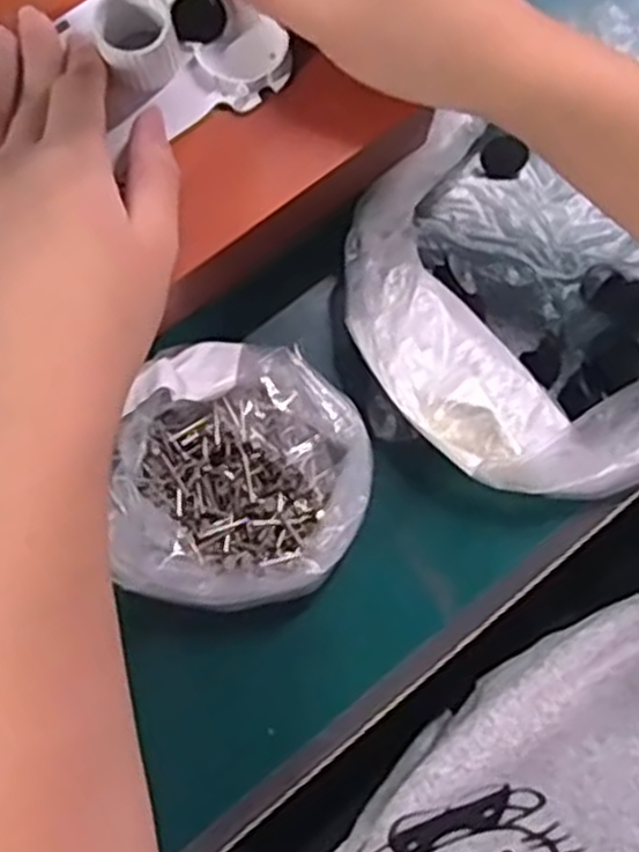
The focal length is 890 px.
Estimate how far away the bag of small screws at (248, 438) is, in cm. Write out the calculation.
Edges: (238, 342), (238, 610)
Real size: about 10.4 cm
Size in the image = 610 - 342 = 268 px
Depth = focal length * real size / size in the image = 890 * 10.4 / 268 = 34.5 cm
